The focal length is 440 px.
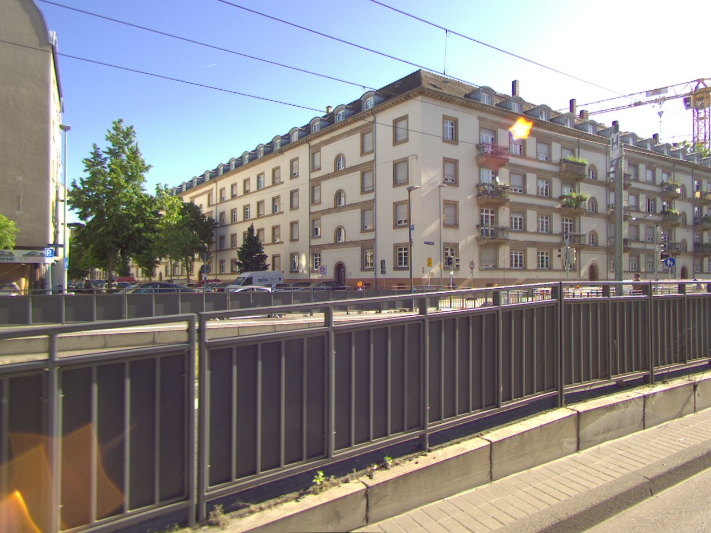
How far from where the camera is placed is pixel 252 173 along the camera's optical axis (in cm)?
5242

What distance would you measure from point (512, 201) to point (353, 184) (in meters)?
13.8

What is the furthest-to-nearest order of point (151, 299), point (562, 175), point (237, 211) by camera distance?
point (237, 211), point (562, 175), point (151, 299)

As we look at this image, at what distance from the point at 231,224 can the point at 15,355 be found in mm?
49731

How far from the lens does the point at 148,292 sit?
1210cm

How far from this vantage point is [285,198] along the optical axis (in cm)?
4635

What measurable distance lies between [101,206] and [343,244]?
20.9m

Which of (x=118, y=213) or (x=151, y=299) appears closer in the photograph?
(x=151, y=299)

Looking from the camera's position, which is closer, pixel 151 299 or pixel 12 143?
pixel 151 299

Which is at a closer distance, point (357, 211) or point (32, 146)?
point (32, 146)

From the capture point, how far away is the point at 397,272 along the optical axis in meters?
34.2

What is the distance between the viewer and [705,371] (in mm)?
4748

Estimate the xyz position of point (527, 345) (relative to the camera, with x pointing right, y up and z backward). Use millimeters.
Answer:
(1312, -585, -3400)

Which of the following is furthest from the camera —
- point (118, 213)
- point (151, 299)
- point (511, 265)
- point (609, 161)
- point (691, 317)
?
point (511, 265)

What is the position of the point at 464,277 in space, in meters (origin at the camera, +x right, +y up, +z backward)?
(8.64, -0.82, -35.07)

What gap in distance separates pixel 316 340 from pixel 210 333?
2738 millimetres

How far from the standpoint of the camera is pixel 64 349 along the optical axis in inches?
350

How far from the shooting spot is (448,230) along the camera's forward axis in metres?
34.2

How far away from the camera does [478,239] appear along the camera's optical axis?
35287 millimetres

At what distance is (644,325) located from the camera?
173 inches

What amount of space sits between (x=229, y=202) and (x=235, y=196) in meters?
1.78

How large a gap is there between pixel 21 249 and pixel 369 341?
26782 millimetres

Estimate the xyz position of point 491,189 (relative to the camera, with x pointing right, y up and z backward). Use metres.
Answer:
(11.34, 6.17, -37.09)
